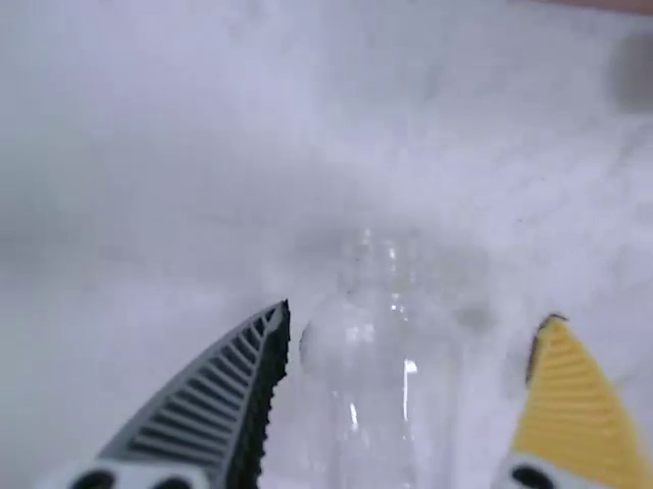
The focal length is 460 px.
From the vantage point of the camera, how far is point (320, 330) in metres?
0.14

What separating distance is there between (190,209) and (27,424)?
9.4 cm

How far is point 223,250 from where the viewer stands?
12.6 cm

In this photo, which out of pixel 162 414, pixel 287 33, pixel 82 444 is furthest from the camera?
pixel 82 444

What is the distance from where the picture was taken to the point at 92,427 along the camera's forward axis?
0.15 metres

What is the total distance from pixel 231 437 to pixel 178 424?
0.01 m

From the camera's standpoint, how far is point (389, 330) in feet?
0.45

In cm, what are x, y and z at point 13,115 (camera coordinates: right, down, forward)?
(-7.7, -3.2, 11.3)

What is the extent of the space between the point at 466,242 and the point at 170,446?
8.7 centimetres

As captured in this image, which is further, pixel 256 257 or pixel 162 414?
pixel 256 257

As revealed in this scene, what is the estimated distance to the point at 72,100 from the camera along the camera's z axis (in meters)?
0.11

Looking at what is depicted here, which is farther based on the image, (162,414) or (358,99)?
(358,99)

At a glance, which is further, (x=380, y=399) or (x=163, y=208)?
(x=380, y=399)

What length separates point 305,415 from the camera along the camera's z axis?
147 mm

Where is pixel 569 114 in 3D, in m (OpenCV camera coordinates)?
(0.060, -0.033, 0.114)

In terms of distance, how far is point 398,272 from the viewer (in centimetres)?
12.9

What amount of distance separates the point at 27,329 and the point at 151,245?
0.157ft

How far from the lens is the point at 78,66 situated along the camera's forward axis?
109 millimetres

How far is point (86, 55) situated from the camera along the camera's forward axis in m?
0.11

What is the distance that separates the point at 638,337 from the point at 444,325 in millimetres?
59

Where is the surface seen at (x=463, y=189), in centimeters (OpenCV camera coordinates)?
(3.6, -1.5, 12.1)

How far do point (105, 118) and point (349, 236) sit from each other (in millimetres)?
68

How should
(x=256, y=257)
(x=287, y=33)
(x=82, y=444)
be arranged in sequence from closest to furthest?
1. (x=287, y=33)
2. (x=256, y=257)
3. (x=82, y=444)
